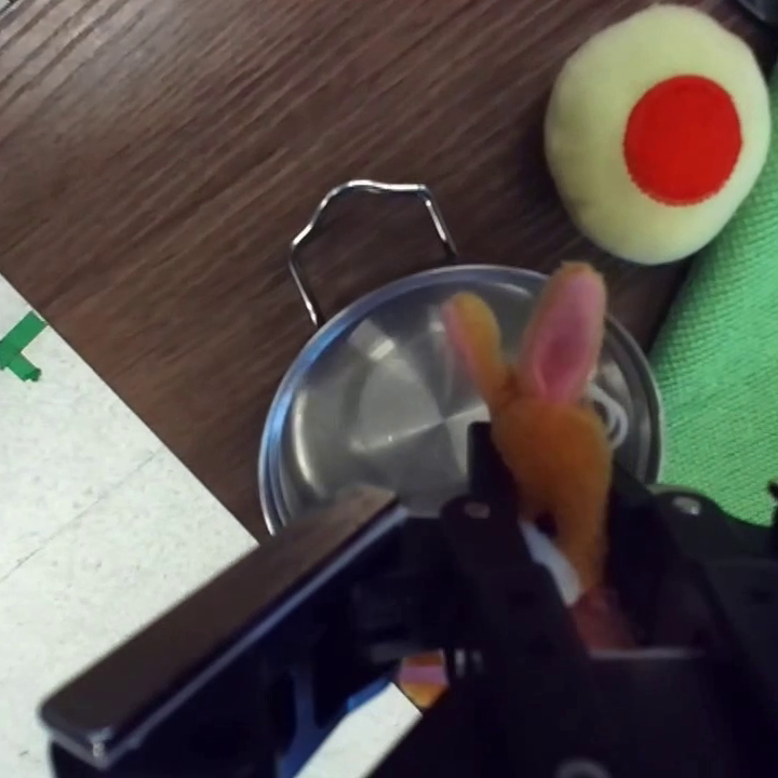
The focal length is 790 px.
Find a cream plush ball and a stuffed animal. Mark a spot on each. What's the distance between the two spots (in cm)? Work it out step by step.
Cream plush ball: pixel (657, 135), depth ≈ 16.6 cm
Stuffed animal: pixel (557, 459), depth ≈ 14.7 cm
Difference across the image ≈ 7.1 cm
Depth difference = 16.6 − 14.7 = 1.9 cm
Distance = √(difference across the image² + depth difference²) = √(7.1² + 1.9²) = 7.3 cm
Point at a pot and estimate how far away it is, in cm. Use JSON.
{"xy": [362, 433], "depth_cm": 21.0}
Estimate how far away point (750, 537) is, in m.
0.13
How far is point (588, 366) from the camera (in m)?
0.16
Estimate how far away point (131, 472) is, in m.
0.97
